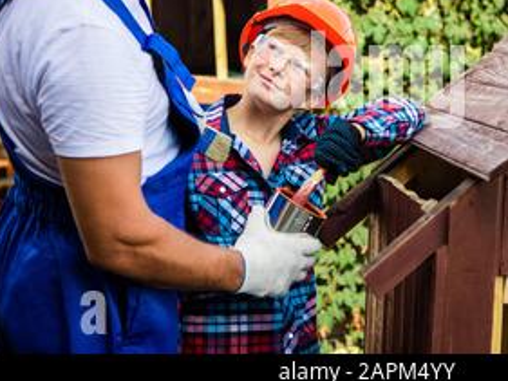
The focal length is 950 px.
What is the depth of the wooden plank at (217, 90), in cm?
578.3
